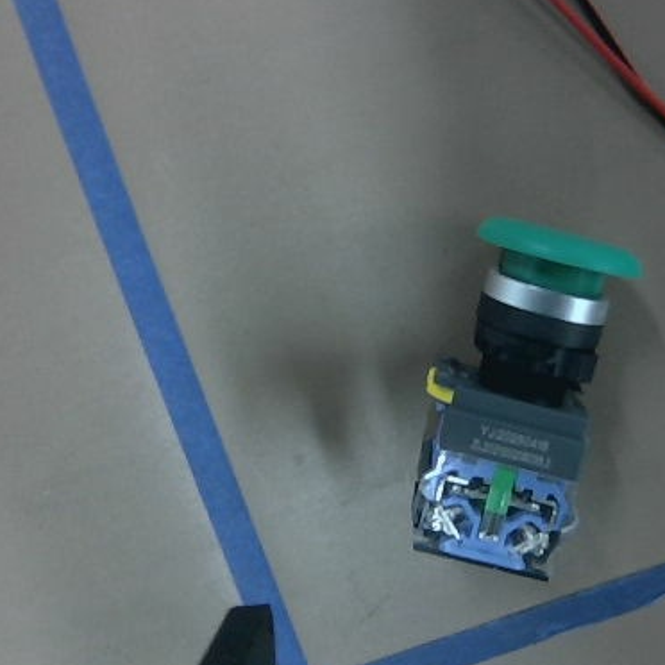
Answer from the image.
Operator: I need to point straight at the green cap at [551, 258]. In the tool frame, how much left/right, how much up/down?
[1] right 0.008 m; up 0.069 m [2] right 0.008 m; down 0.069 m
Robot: 1
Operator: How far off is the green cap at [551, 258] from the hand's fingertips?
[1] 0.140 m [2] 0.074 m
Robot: 2
